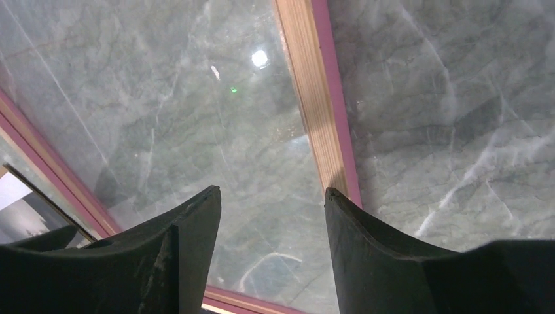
So how far away from us is the spot at pixel (437, 235) in this picture? In centimeters, please. No need to be exact. Spell it out. seventeen centimetres
Compute the depth of the spot at pixel (411, 104) in camera coordinates. In centimeters, please. No need to be exact. Spell it out. thirteen centimetres
In this picture, how far from the camera is the spot at pixel (250, 173)? In centimeters, please. No need to be exact. Spell it out. twenty centimetres
Estimate, in the real 3D scene, the distance from the spot at pixel (84, 86) to the spot at pixel (411, 104). In centimeters, please. No need to be exact. Spell it out. twenty-three centimetres
Along the viewing direction, how far away is the spot at pixel (333, 254)? In centimeters, please. No need to be exact. Spell it out. twelve centimetres
Guess how far the spot at pixel (474, 231) is from the lens. In centimeters, please. No need to be exact. Spell it out. sixteen centimetres
Tell me the distance from the viewpoint to the spot at pixel (84, 86). In centimeters, please. No need to be exact. Spell it out. twenty-one centimetres
